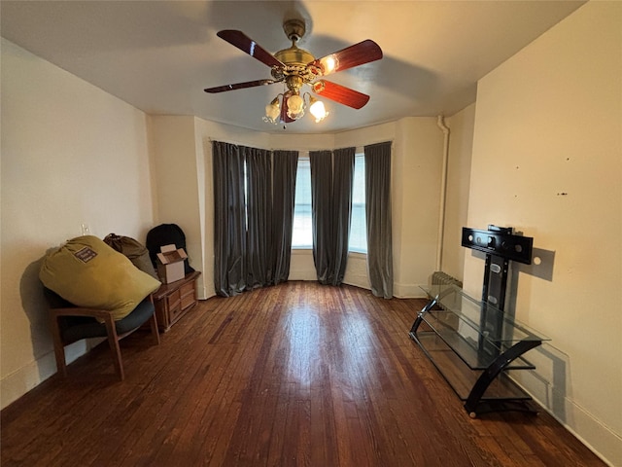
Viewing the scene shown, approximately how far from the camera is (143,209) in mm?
3262

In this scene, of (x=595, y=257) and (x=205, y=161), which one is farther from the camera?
(x=205, y=161)

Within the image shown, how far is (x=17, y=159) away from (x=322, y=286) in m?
3.62

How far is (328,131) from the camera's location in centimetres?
411

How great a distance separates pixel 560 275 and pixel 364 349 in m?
1.58

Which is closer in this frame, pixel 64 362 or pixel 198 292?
pixel 64 362

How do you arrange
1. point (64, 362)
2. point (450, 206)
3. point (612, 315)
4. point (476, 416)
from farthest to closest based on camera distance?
point (450, 206), point (64, 362), point (476, 416), point (612, 315)

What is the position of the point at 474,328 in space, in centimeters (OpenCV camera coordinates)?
(126, 73, 198)

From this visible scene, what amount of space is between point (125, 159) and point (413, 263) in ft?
12.7

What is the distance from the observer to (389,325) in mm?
2930

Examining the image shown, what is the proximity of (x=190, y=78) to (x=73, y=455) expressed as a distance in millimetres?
2775

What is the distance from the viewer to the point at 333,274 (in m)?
4.29

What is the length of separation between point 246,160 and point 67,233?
232 cm

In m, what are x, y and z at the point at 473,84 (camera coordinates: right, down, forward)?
(1.52, -1.40, 2.41)

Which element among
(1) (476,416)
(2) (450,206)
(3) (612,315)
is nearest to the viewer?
(3) (612,315)

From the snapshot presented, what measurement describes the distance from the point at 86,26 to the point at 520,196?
10.5 ft

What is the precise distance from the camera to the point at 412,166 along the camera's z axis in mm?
3523

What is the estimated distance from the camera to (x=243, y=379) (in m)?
2.04

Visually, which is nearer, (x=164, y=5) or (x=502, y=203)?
(x=164, y=5)

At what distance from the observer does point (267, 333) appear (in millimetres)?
2766

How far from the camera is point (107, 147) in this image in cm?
268

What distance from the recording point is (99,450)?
1458mm

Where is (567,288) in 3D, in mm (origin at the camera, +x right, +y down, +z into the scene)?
(1600, 343, 1611)
